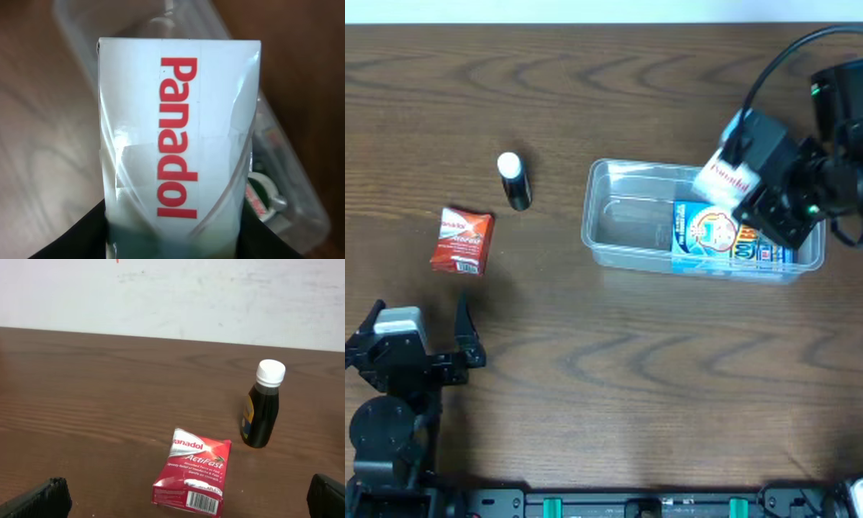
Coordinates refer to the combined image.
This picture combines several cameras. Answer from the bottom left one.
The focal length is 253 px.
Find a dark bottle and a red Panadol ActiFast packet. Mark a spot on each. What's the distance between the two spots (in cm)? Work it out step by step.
Dark bottle: at (261, 405), depth ~ 28.9 cm
Red Panadol ActiFast packet: at (192, 473), depth ~ 24.9 cm
Difference in the image plane ~ 10.3 cm
Depth difference = 28.9 - 24.9 = 4.0 cm
Total distance = sqrt(difference in the image plane**2 + depth difference**2) = sqrt(10.3**2 + 4.0**2) = 11.0 cm
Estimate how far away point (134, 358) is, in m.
0.517
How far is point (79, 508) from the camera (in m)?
0.255
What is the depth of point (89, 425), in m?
0.353
